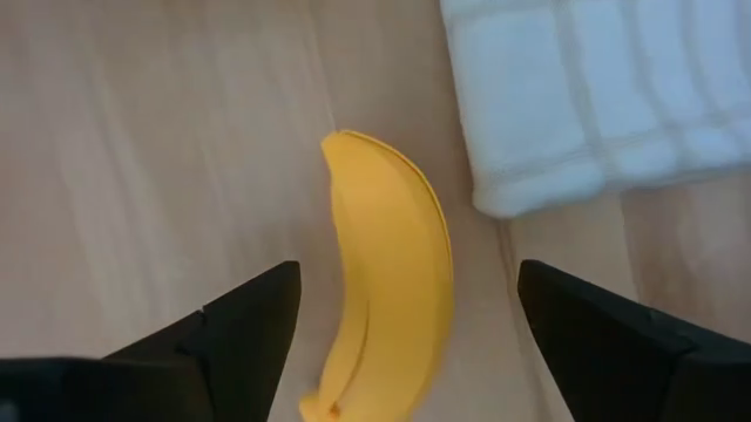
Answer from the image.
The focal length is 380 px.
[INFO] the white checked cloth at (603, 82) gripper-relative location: right: 5.7 cm, then up: 5.4 cm, then forward: 2.3 cm
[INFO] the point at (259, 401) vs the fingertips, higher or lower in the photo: lower
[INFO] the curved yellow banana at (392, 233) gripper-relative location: left: 0.6 cm, then up: 1.2 cm, then forward: 0.5 cm
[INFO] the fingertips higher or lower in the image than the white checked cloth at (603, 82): lower
